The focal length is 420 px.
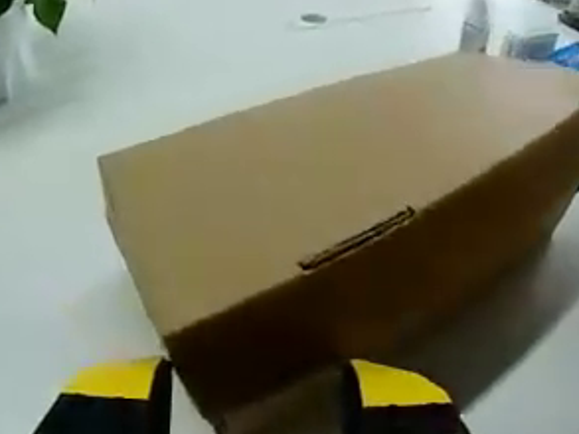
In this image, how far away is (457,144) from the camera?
0.495 feet

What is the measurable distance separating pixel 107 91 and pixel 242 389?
438mm

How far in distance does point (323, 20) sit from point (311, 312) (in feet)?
1.94

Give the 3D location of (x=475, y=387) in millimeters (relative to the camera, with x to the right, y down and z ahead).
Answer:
(111, 104, 218)

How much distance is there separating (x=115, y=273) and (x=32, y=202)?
0.12 m

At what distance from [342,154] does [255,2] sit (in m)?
0.62

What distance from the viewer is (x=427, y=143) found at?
155 mm

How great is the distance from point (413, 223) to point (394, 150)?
4.4 cm

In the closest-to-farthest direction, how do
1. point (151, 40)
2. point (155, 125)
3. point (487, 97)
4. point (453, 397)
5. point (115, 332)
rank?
point (487, 97) < point (453, 397) < point (115, 332) < point (155, 125) < point (151, 40)

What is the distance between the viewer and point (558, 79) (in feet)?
0.67

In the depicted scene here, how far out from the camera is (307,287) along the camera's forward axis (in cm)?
10.7

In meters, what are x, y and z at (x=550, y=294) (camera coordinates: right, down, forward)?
(0.190, 0.061, 0.258)

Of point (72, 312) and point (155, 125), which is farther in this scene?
point (155, 125)

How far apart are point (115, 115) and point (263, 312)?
1.244 feet

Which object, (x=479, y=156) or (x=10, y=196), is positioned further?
(x=10, y=196)

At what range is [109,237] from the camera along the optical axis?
0.966ft

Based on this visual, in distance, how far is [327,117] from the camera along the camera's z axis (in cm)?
19.2

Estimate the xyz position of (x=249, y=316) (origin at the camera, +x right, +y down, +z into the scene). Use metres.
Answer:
(-0.010, 0.025, 0.102)

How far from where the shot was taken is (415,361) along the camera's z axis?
0.23 meters

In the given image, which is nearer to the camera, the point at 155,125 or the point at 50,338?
the point at 50,338

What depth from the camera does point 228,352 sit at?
0.341ft

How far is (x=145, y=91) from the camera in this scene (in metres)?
0.45

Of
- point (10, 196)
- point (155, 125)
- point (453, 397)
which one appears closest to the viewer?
point (453, 397)
